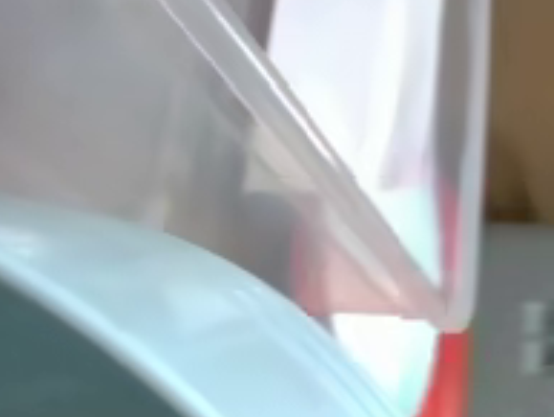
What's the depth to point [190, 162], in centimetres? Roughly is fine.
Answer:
~34 cm
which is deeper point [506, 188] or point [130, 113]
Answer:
point [506, 188]
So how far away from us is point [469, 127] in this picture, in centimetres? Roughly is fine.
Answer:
~30 cm
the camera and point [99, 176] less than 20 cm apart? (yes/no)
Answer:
no
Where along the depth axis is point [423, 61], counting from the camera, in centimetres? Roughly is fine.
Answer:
~31 cm
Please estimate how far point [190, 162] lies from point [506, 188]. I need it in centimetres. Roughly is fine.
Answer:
~52 cm
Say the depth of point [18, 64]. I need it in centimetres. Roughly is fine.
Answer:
~27 cm
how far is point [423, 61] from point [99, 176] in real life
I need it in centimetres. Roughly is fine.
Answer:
~11 cm
